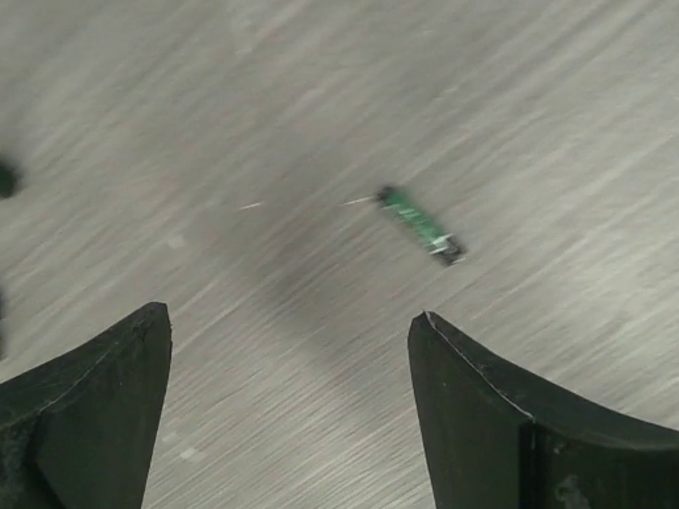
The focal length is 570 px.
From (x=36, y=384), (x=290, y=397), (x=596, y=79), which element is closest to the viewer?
(x=36, y=384)

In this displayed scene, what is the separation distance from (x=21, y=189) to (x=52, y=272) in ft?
0.146

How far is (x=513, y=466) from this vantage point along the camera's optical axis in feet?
0.262

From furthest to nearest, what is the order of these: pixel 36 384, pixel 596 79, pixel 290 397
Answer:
pixel 290 397, pixel 596 79, pixel 36 384

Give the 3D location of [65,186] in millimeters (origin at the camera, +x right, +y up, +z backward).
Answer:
(-136, 34, -272)

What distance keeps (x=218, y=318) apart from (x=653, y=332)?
7.44 inches

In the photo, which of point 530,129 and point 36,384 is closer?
point 36,384

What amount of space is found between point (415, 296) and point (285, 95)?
0.351 feet

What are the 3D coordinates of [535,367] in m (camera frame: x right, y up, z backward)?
(0.084, -0.049, -0.251)

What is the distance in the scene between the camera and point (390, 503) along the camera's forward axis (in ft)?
0.862

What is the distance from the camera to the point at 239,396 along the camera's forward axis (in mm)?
269

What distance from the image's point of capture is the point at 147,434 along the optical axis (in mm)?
126

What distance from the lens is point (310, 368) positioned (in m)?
0.263

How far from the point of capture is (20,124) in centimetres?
27.3

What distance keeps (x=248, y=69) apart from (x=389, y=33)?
64 mm

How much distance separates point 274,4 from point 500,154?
0.391 feet

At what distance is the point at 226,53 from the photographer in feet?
0.845

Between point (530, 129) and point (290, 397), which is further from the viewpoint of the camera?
point (290, 397)

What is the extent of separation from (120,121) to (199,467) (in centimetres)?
17.2

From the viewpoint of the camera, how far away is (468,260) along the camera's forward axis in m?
0.251

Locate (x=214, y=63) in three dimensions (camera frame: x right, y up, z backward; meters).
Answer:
(-0.058, 0.087, -0.259)

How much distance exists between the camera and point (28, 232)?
10.89 inches
